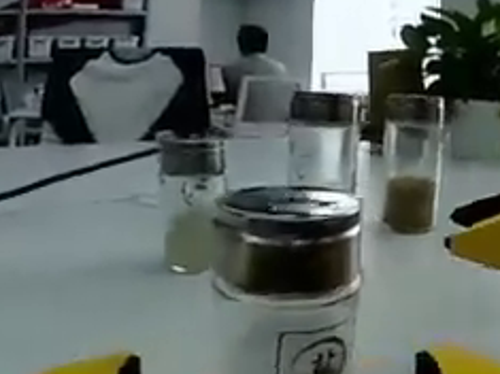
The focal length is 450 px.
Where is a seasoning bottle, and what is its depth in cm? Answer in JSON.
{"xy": [290, 268], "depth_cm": 11.6}
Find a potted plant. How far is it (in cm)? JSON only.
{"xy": [492, 62], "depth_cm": 87.5}
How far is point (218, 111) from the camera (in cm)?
305.7
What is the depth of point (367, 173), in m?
0.73
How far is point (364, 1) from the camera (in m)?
3.73
